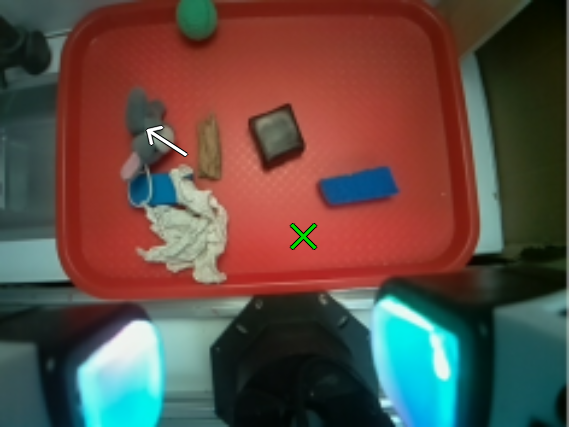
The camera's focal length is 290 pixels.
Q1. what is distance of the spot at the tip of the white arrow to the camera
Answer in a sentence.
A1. Seen from the camera, the spot at the tip of the white arrow lies at a depth of 11 inches.

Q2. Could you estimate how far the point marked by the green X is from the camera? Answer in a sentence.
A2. In camera coordinates, the point marked by the green X has a depth of 12 inches.

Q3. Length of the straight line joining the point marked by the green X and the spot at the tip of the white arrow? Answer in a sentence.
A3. From the point marked by the green X to the spot at the tip of the white arrow it is 7 inches.

